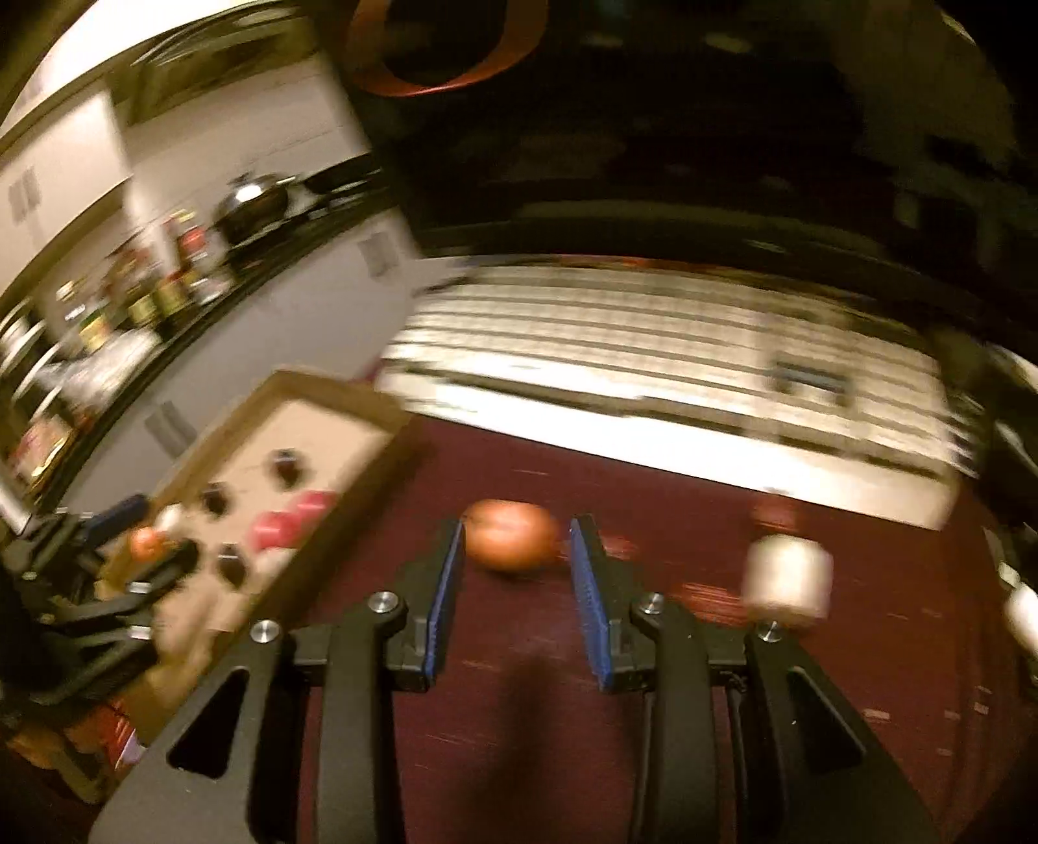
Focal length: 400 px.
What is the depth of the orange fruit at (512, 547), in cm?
18.4
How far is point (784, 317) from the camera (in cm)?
21.2
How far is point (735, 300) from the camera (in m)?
0.231
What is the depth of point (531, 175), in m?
0.268
